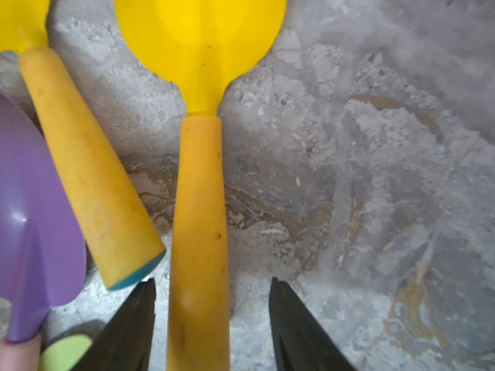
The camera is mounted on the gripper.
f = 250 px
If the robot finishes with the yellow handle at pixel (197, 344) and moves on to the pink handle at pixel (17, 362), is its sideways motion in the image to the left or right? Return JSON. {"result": "left"}
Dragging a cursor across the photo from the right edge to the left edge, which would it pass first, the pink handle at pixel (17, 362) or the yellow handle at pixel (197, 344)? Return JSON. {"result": "the yellow handle"}
